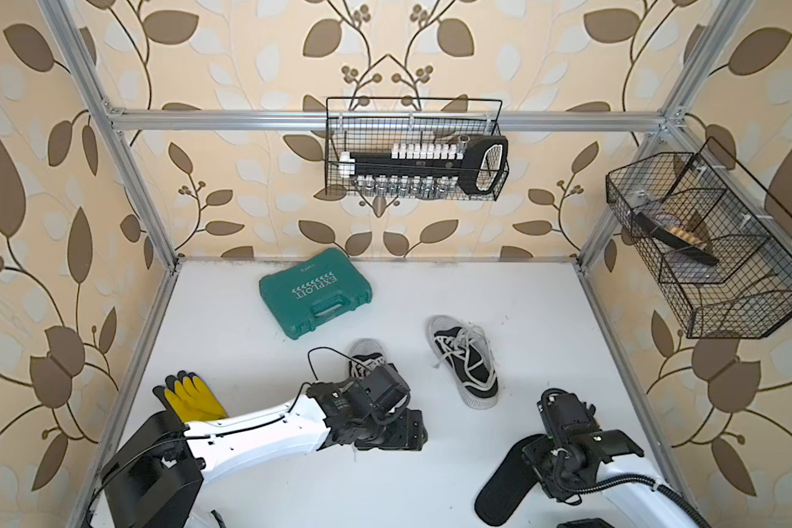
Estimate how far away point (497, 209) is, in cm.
113.8
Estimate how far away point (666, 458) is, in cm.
92.5
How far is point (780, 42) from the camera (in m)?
0.699
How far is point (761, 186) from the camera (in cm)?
70.3
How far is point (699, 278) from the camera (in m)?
0.757
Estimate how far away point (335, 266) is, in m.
1.155
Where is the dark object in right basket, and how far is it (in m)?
(640, 223), 0.783 m
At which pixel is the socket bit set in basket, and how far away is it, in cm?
(478, 164), 85.3 cm
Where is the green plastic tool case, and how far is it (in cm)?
(309, 292), 108.9 cm
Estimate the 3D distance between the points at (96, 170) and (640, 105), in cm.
116.8
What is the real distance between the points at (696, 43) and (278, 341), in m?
1.046
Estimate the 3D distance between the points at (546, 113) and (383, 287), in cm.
55.0
